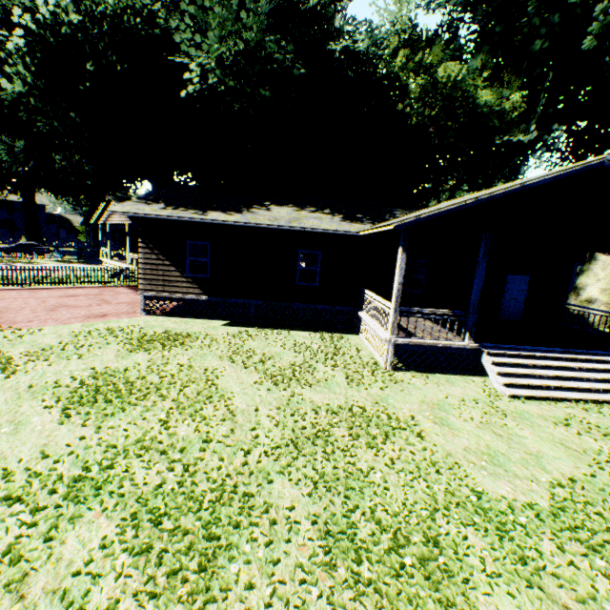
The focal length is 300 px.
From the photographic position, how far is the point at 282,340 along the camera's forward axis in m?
12.0

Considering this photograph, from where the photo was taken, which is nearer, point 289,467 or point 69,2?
point 289,467

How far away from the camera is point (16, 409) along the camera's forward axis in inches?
240

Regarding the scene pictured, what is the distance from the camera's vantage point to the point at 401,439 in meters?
6.14

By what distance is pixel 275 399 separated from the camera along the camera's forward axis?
7344 millimetres

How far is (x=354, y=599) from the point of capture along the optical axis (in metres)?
3.20

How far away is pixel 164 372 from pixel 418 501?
680 cm

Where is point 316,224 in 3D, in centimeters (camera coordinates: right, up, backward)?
(50, 341, -1291)

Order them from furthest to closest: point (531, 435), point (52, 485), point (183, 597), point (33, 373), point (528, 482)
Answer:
1. point (33, 373)
2. point (531, 435)
3. point (528, 482)
4. point (52, 485)
5. point (183, 597)

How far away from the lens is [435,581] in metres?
3.37

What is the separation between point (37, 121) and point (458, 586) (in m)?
24.1

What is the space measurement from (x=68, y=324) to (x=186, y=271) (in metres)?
4.86

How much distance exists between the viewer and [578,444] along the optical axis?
6.47 meters

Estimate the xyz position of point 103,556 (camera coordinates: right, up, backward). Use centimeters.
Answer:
(-226, -282, -342)

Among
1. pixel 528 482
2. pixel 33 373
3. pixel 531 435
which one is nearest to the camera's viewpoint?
pixel 528 482

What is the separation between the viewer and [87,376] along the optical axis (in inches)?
305

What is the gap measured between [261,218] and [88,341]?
7.77 m

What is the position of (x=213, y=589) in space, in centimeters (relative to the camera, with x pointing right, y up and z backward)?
(-96, -300, -322)

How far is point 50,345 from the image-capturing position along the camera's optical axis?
31.3ft

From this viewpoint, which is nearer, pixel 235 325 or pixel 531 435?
pixel 531 435

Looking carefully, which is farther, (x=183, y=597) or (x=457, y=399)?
(x=457, y=399)

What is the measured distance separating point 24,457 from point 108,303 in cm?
1265

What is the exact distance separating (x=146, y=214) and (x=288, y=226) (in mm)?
5666
